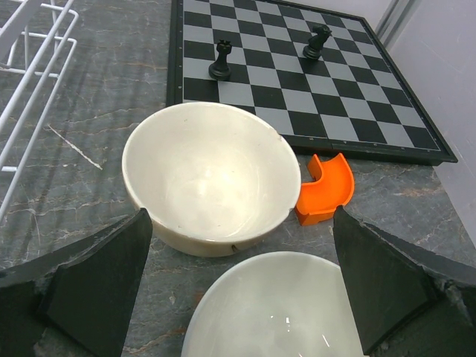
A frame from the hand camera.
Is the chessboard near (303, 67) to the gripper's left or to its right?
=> right
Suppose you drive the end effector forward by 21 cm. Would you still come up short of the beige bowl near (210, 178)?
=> No
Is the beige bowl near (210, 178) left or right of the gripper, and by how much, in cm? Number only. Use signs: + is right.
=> -3
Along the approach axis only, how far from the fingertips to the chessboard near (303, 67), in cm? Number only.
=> 27
